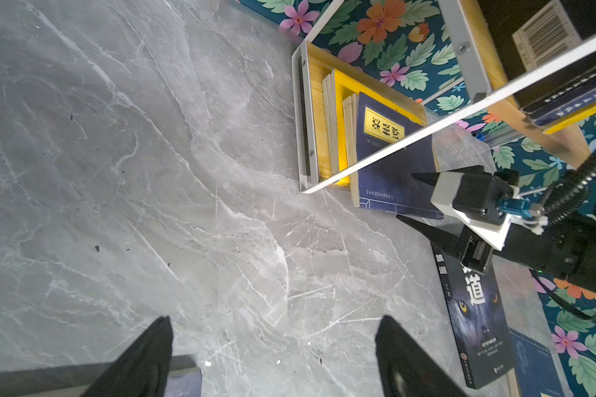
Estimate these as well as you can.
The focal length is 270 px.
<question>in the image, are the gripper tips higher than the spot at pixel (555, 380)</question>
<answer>Yes.</answer>
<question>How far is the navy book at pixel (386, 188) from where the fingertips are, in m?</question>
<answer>Around 0.280 meters.</answer>
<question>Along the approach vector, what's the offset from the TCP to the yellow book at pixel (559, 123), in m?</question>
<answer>Around 0.123 meters.</answer>
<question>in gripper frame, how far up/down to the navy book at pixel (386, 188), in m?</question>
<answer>Down 0.072 meters.</answer>
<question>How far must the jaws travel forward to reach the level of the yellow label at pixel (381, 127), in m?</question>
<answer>Around 0.277 meters.</answer>
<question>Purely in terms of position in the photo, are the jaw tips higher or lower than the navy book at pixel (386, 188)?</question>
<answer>Lower.</answer>
